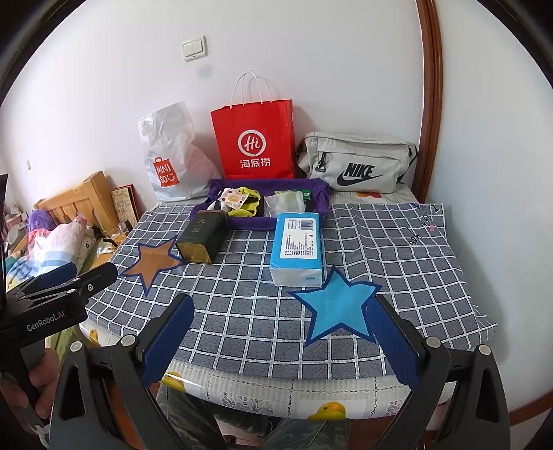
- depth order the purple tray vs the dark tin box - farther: The purple tray
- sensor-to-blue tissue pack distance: 0.382 metres
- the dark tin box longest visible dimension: 0.140 metres
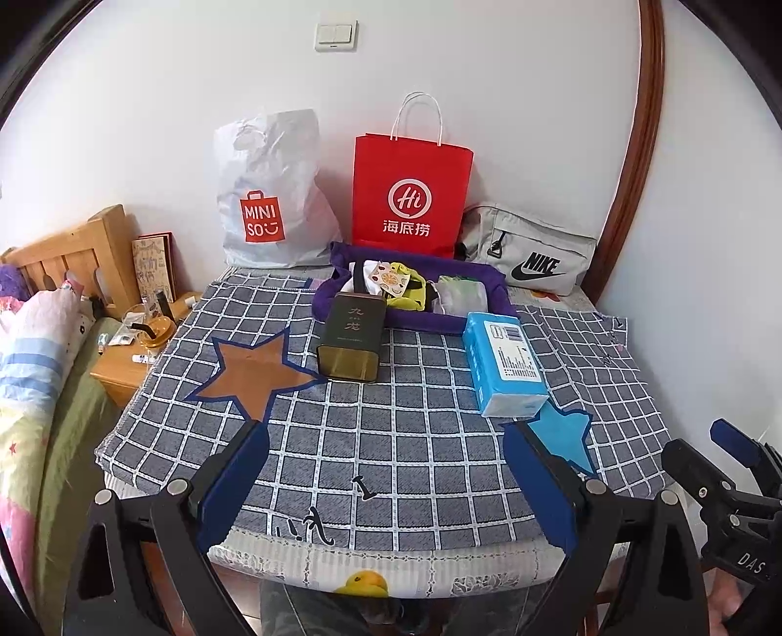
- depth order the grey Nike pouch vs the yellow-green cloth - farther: The grey Nike pouch
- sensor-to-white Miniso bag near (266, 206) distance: 0.466 metres
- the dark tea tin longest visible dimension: 0.127 metres
